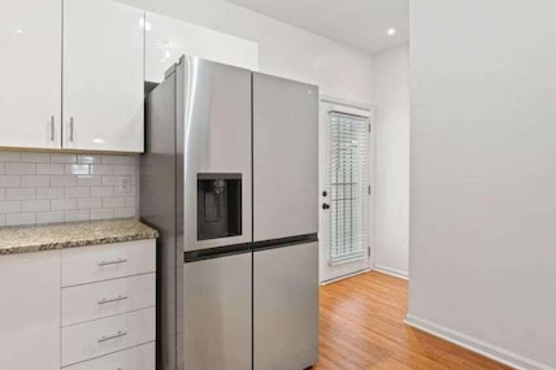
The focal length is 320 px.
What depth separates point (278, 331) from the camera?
1.93m

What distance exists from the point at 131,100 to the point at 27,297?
122 centimetres

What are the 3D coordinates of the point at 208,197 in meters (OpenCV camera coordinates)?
(-0.38, 0.07, 1.66)

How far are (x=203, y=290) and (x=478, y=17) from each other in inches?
104

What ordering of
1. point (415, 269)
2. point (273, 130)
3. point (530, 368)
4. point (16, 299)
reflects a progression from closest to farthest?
point (16, 299)
point (273, 130)
point (530, 368)
point (415, 269)

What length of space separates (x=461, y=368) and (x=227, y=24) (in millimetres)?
3159

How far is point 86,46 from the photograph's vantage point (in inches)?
67.6

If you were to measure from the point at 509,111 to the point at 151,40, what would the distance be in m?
2.41

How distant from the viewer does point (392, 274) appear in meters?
4.18

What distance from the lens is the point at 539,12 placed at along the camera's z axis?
2226mm

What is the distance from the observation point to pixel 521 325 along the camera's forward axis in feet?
7.61

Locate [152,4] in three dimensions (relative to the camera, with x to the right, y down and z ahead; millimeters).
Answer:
(-984, -1395, 2332)

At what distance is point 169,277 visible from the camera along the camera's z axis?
1.68 metres

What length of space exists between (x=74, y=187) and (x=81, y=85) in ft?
2.29

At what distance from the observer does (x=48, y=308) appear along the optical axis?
140cm

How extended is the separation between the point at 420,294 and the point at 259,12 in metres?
2.89

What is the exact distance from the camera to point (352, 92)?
13.3 ft

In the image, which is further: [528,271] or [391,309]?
[391,309]

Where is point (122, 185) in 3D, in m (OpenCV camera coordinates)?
(-1.14, 0.00, 2.18)

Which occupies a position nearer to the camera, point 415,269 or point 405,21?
point 415,269

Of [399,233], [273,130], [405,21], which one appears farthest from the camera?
[399,233]

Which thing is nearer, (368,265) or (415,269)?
(415,269)

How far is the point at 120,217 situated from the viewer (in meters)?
2.18
